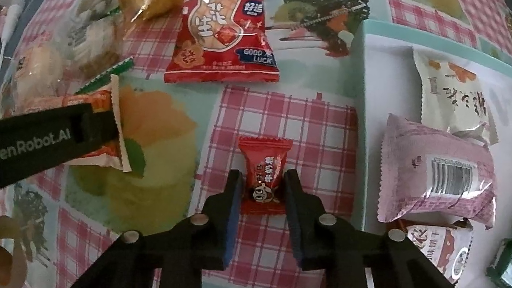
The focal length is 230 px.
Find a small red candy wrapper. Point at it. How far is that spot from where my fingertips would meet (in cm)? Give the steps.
Where the fingertips would meet: at (262, 179), depth ≈ 12.9 cm
Small red candy wrapper: at (265, 155), depth ≈ 11.6 cm
Forward = object depth - fingertip depth = 11.6 - 12.9 = -1.3 cm
Right of the fingertips ≈ 0.2 cm
Down from the fingertips ≈ -1.7 cm
Total distance = √(forward² + right² + down²) = √((-1.3)² + 0.2² + (-1.7)²) = 2.1 cm
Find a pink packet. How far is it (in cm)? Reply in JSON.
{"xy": [430, 170], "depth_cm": 8.5}
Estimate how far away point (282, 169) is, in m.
0.116
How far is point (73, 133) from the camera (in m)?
0.062
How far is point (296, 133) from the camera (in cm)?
13.5
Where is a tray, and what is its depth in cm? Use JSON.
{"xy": [383, 54], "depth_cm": 14.5}
